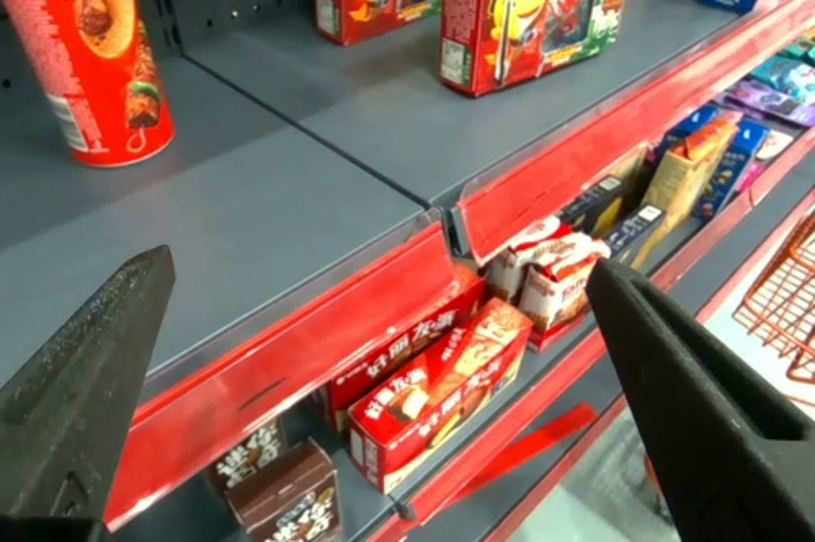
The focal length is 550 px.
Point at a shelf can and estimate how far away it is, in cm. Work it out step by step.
Location: (95, 74)
Edges: (44, 89), (151, 55)
Size in the image = sqrt((151 - 44)^2 + (89 - 55)^2) = 112 px
Physical size: about 6.1 cm
Depth = focal length * physical size / size in the image = 550 * 6.1 / 112 = 30.0 cm
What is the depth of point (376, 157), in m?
0.327
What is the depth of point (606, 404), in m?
1.079
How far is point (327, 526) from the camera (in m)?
0.537
